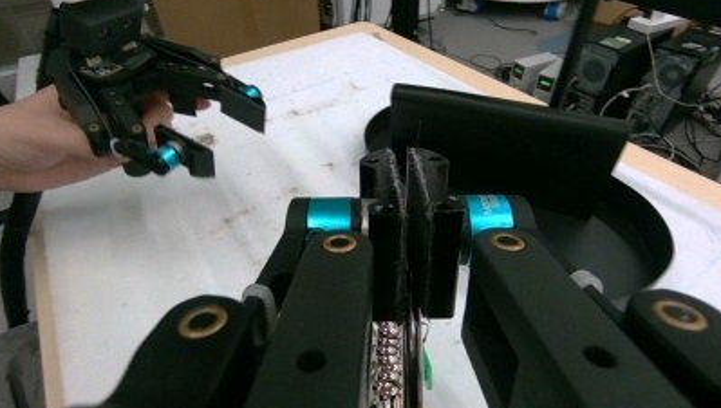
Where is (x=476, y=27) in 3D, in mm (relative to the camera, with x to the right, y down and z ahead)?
(735, -1120, 2470)

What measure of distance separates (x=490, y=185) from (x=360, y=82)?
0.275 metres

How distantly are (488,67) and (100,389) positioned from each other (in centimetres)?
214.0

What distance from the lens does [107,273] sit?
31.9 centimetres

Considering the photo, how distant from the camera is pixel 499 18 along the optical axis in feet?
8.424

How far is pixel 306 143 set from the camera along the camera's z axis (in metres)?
0.444

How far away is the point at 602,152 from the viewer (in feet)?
0.963

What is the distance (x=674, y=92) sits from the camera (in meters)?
1.367

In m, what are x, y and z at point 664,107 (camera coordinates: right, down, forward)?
(1.112, -0.355, 1.405)

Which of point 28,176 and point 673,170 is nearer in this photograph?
point 28,176

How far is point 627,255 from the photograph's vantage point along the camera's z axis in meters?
0.311

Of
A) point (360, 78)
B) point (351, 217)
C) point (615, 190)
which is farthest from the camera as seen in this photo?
point (360, 78)

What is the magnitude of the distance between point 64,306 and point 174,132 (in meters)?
0.164

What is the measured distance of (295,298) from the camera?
61mm

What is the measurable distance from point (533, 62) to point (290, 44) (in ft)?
4.647

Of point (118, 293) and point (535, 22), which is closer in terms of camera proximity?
point (118, 293)

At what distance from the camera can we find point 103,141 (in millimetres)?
247

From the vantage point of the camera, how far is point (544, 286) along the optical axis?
0.207ft

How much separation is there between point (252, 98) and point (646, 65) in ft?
5.450

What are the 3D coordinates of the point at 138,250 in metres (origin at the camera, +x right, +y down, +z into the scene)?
(-0.188, 0.039, 0.335)

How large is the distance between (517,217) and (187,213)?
338mm

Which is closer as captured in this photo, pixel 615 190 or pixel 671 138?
pixel 615 190

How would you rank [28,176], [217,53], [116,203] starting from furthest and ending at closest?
1. [217,53]
2. [116,203]
3. [28,176]
